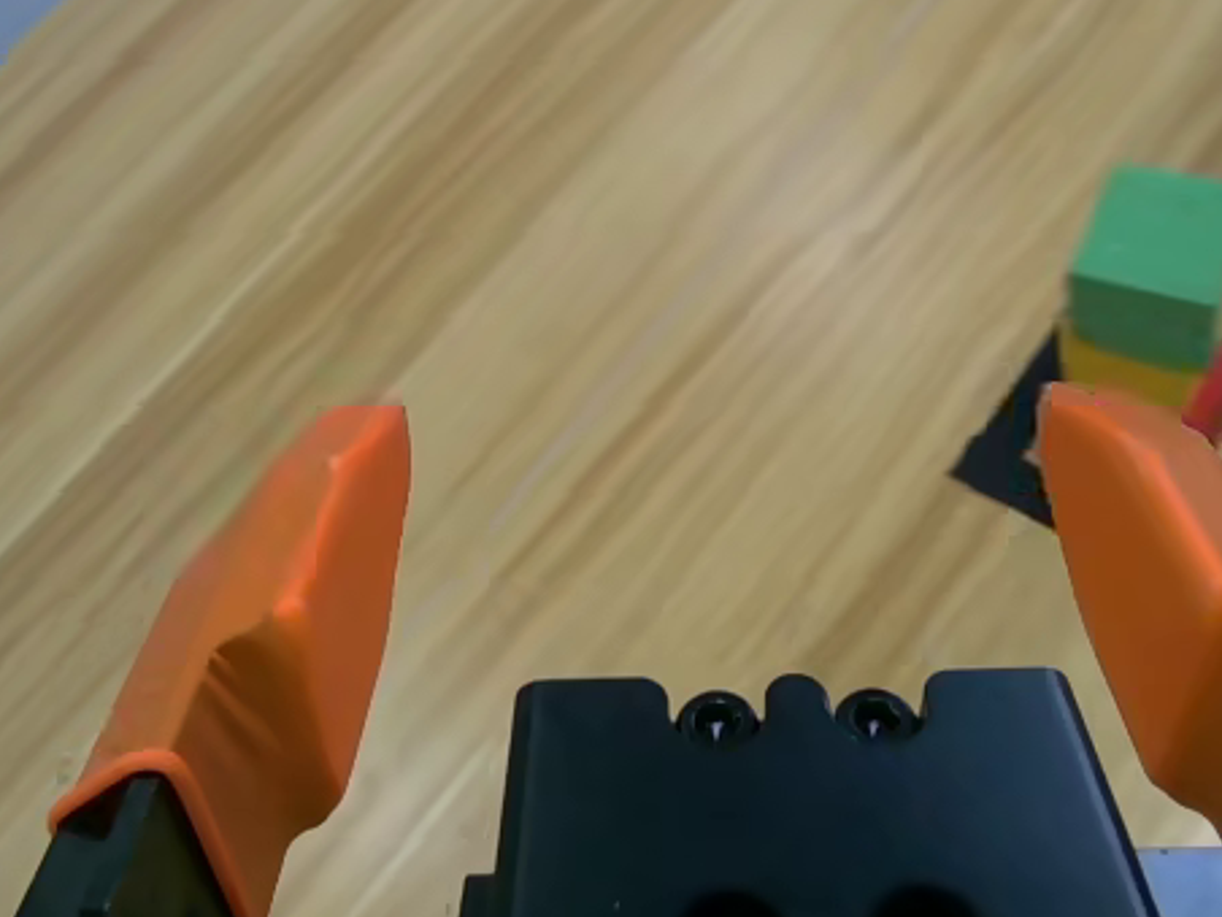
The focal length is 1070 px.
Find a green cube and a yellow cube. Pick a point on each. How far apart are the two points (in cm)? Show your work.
Green cube: at (1158, 266), depth ≈ 28.8 cm
Yellow cube: at (1085, 363), depth ≈ 33.6 cm
Gap across the image ≈ 2.6 cm
Depth gap = 33.6 - 28.8 = 4.8 cm
Total distance = √(gap across the image² + depth gap²) = √(2.6² + 4.8²) = 5.5 cm
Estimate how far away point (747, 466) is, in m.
0.44
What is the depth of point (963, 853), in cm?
6.9
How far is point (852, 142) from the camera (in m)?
0.51
